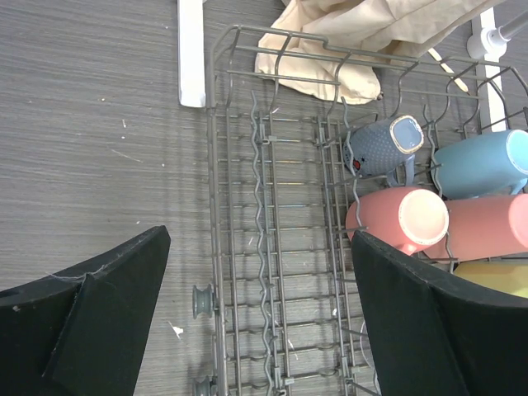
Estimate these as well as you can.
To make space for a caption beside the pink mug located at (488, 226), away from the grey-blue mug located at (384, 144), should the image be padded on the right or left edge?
Right.
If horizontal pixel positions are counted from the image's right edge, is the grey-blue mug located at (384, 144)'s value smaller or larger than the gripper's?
Smaller.
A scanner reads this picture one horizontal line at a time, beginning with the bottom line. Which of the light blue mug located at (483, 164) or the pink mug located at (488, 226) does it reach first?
The pink mug.
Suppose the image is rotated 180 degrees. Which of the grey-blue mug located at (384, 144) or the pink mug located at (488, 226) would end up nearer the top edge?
The pink mug.
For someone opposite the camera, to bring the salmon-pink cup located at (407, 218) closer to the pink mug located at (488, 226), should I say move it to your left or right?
Left.
